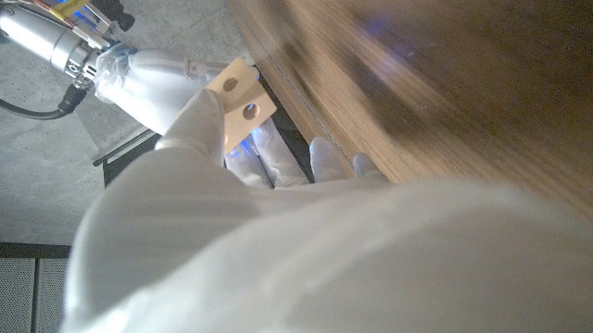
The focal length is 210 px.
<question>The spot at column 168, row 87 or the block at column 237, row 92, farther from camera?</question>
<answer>the spot at column 168, row 87</answer>
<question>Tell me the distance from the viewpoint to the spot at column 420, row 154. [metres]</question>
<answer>about 0.177 m</answer>
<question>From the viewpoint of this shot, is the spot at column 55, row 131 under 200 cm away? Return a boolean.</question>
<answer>true</answer>
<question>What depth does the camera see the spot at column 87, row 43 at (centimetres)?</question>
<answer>about 20.2 cm</answer>
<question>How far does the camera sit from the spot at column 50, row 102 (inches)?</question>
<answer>about 28.9 in</answer>
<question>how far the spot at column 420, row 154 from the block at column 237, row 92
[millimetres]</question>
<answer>about 155 mm</answer>
